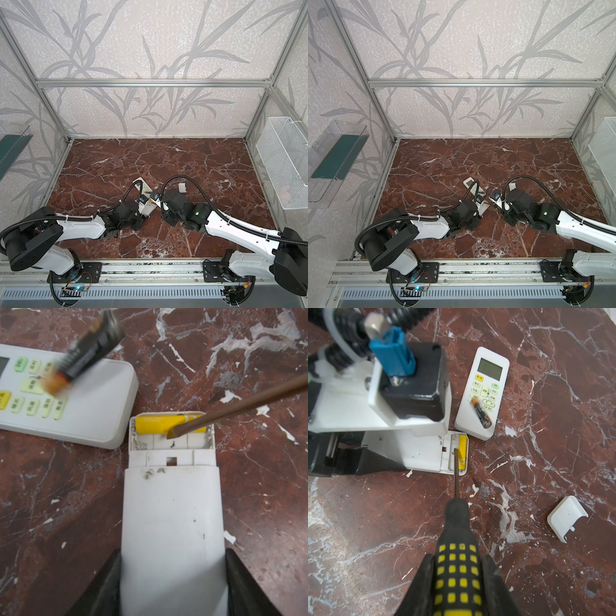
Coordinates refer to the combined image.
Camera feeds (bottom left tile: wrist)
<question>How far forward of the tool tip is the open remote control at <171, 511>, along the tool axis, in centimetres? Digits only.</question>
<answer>0.6</answer>
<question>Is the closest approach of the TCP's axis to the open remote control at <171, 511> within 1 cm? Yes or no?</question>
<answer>no</answer>
